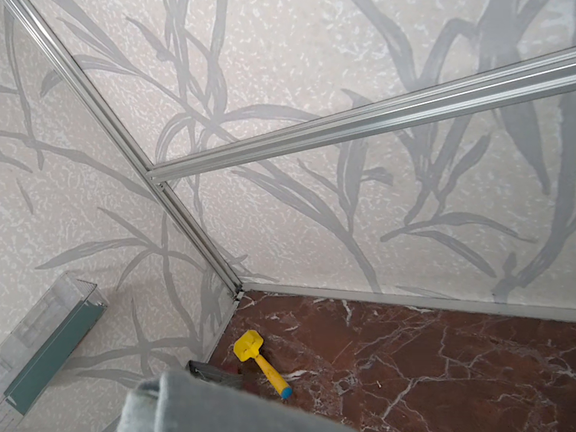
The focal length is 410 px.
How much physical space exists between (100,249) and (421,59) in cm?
68.3

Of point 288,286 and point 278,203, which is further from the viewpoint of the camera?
point 288,286

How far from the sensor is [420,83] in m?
0.603

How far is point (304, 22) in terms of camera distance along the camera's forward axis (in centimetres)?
58.7

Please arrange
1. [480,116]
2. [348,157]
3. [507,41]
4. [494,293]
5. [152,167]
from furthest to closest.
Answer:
[152,167] → [494,293] → [348,157] → [480,116] → [507,41]

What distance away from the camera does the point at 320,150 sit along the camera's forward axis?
738mm

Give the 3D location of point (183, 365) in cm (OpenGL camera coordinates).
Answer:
(-26.9, -36.0, -102.3)

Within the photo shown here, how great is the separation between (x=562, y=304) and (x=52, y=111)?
95.3cm

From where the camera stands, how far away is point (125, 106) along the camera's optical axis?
2.730ft

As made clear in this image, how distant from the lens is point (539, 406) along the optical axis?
0.677m

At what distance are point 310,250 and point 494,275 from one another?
1.034 ft

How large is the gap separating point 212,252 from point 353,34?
2.180 ft

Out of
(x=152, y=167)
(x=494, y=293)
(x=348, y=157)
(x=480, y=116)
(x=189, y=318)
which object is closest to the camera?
(x=480, y=116)

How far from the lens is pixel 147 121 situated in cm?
84.2

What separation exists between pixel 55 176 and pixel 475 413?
81.9 centimetres

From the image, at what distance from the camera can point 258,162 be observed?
2.666 feet

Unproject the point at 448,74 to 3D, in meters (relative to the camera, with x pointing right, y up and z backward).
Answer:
(0.185, 0.165, -0.584)

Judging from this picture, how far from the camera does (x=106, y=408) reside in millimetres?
844

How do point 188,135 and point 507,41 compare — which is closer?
point 507,41

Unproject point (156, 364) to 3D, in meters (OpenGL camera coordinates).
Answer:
(-0.320, -0.342, -0.959)

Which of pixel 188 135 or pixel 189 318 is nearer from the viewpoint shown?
pixel 188 135

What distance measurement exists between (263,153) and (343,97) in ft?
0.526

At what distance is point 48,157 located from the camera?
2.488 ft
